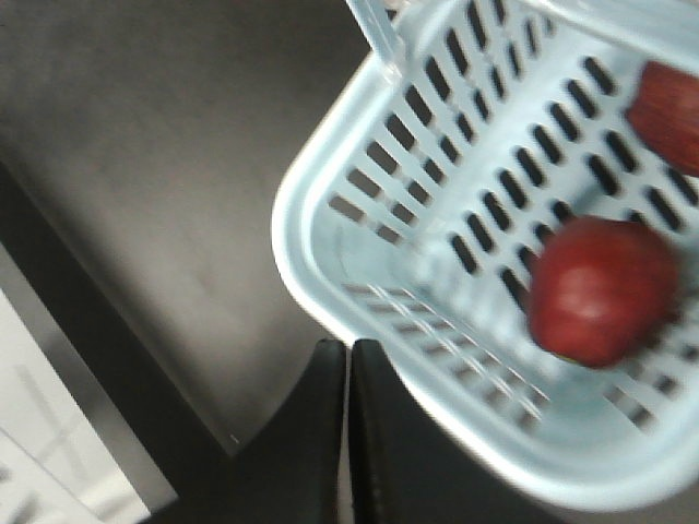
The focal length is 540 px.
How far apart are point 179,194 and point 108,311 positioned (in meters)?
0.117

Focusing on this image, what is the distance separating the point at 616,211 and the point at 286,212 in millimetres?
215

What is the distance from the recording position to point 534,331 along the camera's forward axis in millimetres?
297

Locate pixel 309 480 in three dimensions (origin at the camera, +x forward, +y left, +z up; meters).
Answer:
(0.066, 0.005, -0.029)

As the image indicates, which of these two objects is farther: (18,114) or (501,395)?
(18,114)

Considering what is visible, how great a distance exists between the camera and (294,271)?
0.254 metres

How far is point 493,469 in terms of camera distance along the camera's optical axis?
21.8cm

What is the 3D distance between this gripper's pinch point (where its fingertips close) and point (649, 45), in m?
0.125

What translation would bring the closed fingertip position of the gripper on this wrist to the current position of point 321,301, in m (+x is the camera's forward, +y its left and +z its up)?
(0.128, 0.012, 0.005)

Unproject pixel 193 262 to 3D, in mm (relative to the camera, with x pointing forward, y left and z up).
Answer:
(461, 130, -13)

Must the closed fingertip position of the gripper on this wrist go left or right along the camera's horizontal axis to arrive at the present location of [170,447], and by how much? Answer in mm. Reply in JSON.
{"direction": "left", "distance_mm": 129}

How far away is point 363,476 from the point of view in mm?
82

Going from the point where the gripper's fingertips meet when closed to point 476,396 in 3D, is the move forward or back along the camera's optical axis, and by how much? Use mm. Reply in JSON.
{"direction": "forward", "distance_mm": 114}

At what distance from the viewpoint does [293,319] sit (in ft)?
1.382

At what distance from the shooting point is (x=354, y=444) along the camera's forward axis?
10.2 cm

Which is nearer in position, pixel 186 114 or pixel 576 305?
pixel 576 305

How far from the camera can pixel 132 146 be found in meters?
0.509

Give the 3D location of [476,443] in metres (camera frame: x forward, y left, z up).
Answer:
(0.215, -0.051, -0.078)

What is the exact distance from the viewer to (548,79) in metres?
0.360

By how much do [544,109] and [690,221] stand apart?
11.3 centimetres

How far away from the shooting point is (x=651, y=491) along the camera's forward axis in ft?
0.636

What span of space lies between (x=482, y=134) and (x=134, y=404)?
1.052 feet

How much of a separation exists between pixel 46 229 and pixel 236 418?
25.8 centimetres

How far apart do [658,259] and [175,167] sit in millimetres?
385

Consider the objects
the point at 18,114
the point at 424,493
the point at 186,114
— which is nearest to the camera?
the point at 424,493

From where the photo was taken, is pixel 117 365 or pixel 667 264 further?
pixel 117 365

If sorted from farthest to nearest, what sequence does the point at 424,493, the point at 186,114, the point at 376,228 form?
the point at 186,114 > the point at 376,228 > the point at 424,493
